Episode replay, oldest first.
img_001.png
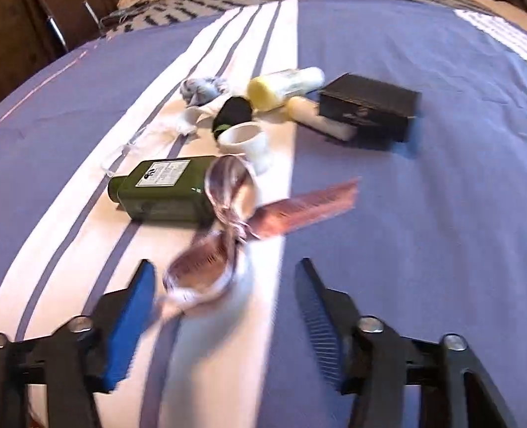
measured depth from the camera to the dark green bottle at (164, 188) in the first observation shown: 0.174 m.
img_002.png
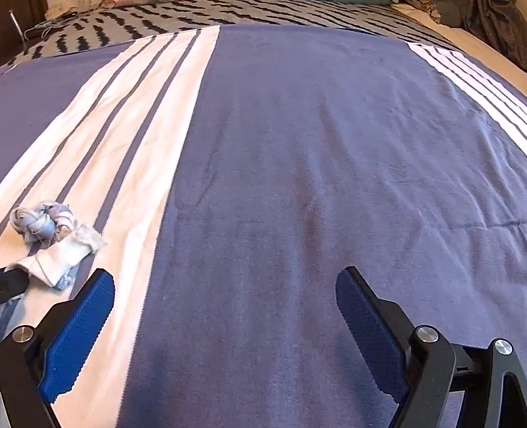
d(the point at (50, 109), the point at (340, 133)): 0.392 m.
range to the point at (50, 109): 0.344 m.
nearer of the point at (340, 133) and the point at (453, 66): The point at (340, 133).
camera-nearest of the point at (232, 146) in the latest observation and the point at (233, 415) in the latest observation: The point at (233, 415) in the latest observation.
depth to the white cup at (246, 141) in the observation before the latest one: 0.193 m.
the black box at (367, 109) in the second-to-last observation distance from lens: 0.192 m.
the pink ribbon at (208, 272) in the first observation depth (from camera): 0.130 m.
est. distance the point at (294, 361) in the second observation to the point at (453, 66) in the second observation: 0.701 m.
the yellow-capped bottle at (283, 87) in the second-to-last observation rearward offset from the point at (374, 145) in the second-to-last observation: 0.034 m.
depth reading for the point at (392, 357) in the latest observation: 0.072 m.
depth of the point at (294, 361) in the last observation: 0.141 m.
